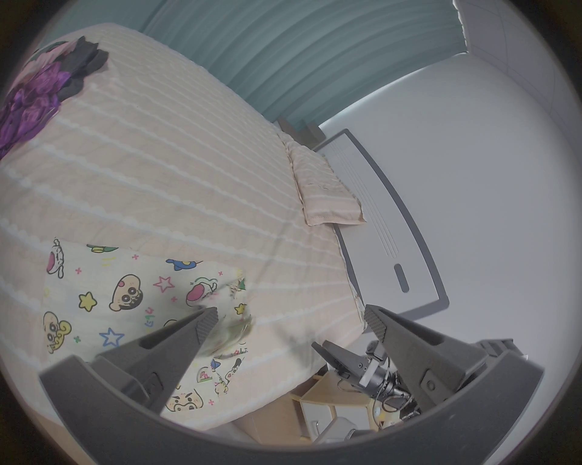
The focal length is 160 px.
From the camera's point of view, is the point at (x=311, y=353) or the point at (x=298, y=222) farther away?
The point at (x=298, y=222).
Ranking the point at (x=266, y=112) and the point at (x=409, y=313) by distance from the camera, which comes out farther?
The point at (x=266, y=112).
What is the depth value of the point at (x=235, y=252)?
32.9 cm.
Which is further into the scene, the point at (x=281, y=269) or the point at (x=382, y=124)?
The point at (x=382, y=124).
